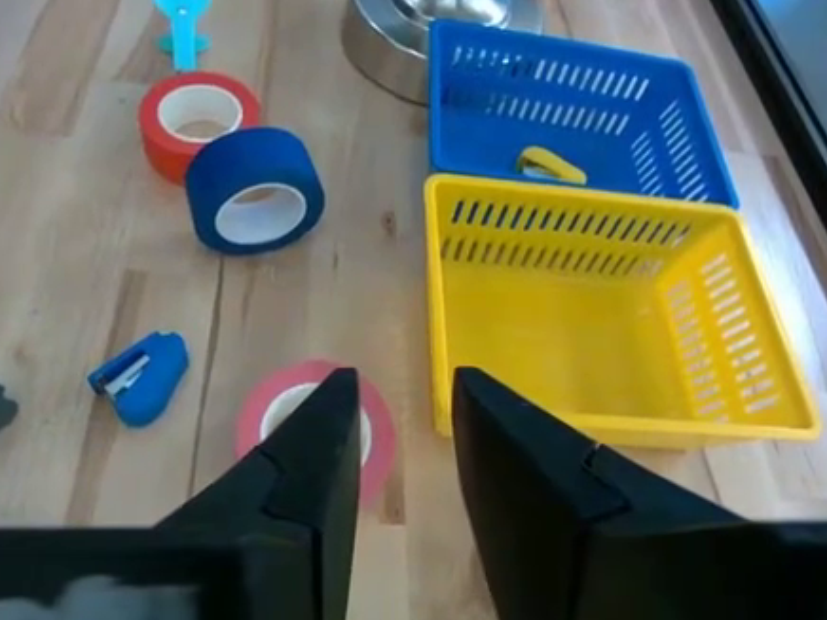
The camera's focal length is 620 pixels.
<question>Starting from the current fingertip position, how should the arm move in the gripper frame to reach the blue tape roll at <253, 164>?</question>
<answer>5.6 cm left, 1.7 cm up and 16.8 cm forward from the fingertips.</answer>
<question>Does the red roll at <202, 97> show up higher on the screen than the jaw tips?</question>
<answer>Yes.</answer>
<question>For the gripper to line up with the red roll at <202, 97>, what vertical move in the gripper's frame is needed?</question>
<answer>About 4.0 cm up.</answer>
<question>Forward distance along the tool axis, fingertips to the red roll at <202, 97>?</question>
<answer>About 25.0 cm.</answer>
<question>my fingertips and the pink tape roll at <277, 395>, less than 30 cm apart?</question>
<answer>yes</answer>
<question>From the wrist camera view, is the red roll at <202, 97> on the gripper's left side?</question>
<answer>yes</answer>
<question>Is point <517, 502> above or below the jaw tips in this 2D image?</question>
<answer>In the 2D image, point <517, 502> is below the jaw tips.</answer>
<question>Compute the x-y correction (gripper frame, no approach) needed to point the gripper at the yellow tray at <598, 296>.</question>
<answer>To line the gripper up with the yellow tray at <598, 296> in its own frame, it should move 11.3 cm right and 5.7 cm down.</answer>
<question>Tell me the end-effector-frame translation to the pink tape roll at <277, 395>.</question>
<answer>Measured from the fingertips in the gripper frame, the pink tape roll at <277, 395> lies 4.4 cm left, 6.6 cm down and 12.0 cm forward.</answer>
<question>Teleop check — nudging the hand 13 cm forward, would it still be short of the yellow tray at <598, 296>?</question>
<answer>yes</answer>
